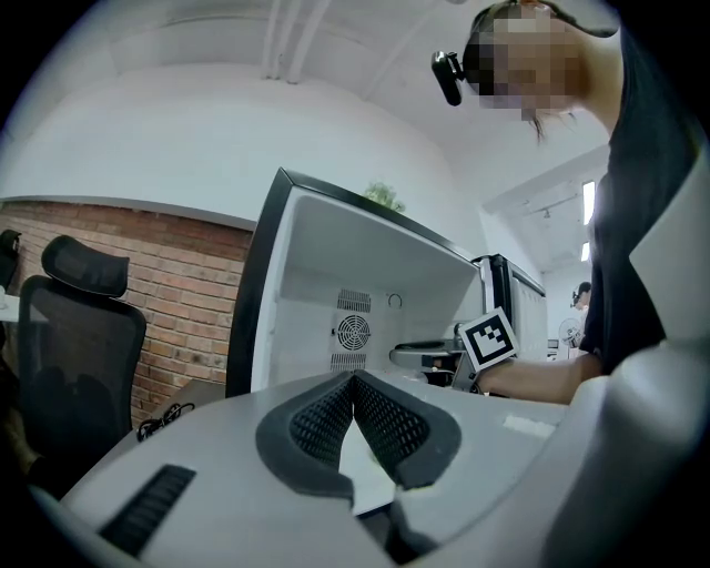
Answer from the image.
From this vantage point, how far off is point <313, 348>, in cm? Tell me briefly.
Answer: The estimated depth of point <313, 348> from the camera is 35 centimetres.
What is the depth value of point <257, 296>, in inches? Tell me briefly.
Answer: The distance from the camera to point <257, 296> is 5 inches.
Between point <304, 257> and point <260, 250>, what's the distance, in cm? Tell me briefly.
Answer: Measured point to point, point <304, 257> and point <260, 250> are 17 centimetres apart.
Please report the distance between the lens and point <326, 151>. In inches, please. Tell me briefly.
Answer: The camera is separated from point <326, 151> by 32 inches.
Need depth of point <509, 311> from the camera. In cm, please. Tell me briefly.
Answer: Point <509, 311> is at a depth of 26 centimetres.
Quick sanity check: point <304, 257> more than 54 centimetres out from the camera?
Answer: No
